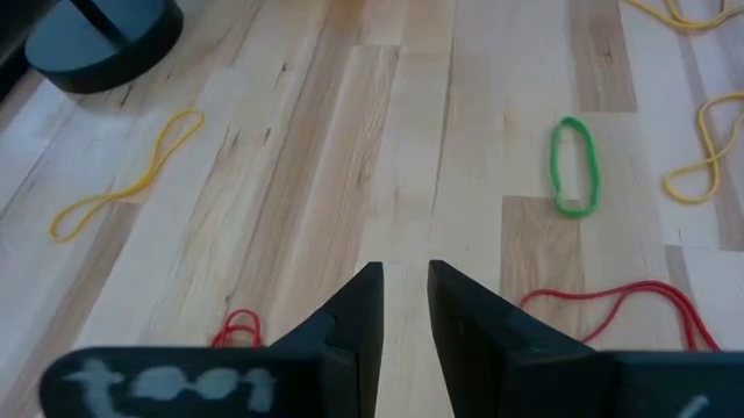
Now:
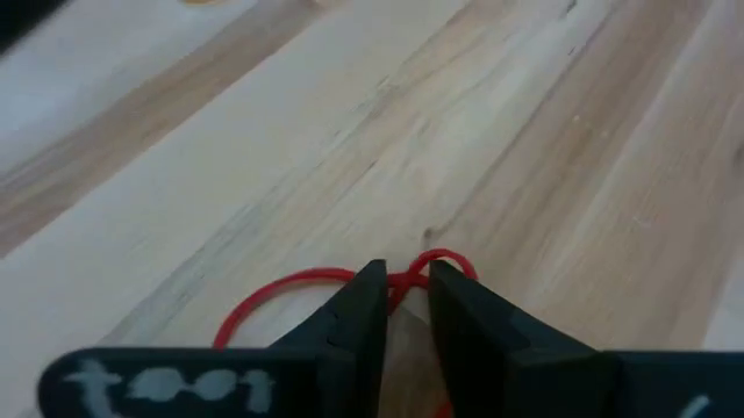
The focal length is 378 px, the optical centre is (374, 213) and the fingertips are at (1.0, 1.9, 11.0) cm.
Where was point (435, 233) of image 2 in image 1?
[230, 296]
